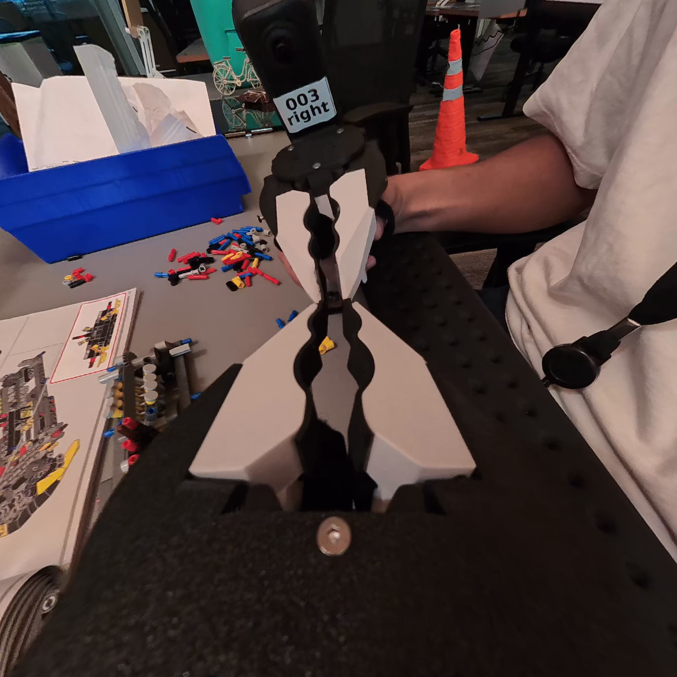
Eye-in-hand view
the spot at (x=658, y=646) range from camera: 12 cm
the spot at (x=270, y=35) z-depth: 16 cm
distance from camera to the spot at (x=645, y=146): 18 cm
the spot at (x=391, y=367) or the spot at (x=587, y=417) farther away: the spot at (x=587, y=417)
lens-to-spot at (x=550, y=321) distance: 25 cm
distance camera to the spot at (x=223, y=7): 86 cm
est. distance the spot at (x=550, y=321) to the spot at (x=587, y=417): 8 cm
